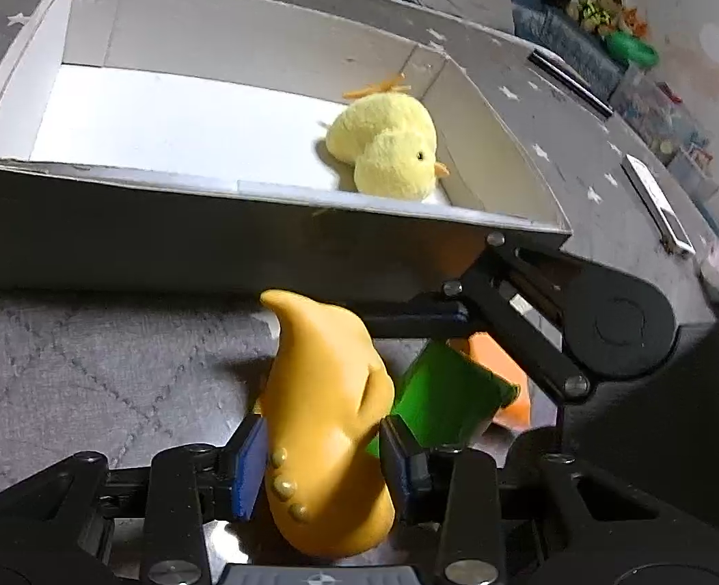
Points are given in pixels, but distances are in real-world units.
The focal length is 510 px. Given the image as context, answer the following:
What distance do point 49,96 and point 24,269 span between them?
143 mm

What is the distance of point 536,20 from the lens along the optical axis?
215.2 centimetres

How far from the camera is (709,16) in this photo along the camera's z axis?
1624 millimetres

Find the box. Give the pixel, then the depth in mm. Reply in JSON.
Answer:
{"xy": [211, 180], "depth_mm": 167}

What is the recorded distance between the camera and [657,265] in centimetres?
45.9

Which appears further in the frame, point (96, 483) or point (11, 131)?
point (11, 131)

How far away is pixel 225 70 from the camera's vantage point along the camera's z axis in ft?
1.041

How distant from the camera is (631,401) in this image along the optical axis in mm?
140

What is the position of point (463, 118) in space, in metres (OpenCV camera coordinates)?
(0.075, -0.123, 0.343)

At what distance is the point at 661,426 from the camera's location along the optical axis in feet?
0.427

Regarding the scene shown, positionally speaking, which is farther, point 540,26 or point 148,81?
point 540,26

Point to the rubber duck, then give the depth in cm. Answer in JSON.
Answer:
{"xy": [327, 426], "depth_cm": 15.2}

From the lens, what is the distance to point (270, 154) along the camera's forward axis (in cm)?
29.5

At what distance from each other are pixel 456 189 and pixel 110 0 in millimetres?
262

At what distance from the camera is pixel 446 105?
35.9cm

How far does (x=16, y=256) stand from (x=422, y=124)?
22.7 centimetres

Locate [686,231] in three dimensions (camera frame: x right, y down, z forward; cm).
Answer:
(43.4, -8.2, 56.9)

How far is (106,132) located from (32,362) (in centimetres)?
14.6

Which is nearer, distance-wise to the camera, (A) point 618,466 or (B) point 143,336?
(A) point 618,466
